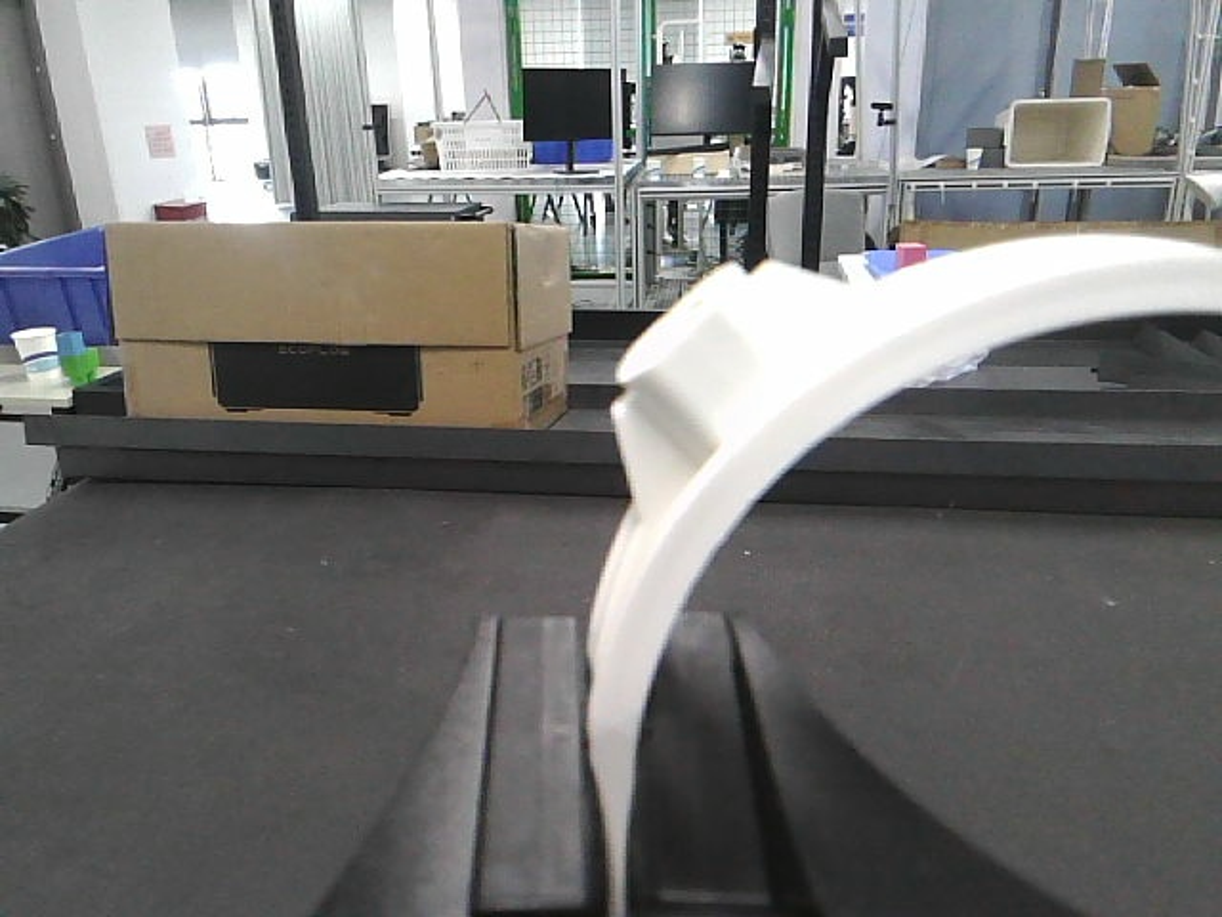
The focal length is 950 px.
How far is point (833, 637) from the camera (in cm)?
73.5
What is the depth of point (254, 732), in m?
0.652
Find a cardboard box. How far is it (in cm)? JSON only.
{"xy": [325, 323], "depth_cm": 100.4}
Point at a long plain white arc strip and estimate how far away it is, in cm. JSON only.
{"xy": [766, 362], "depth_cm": 8.3}
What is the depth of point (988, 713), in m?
0.646
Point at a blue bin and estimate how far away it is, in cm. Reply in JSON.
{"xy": [52, 277], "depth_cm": 165.0}
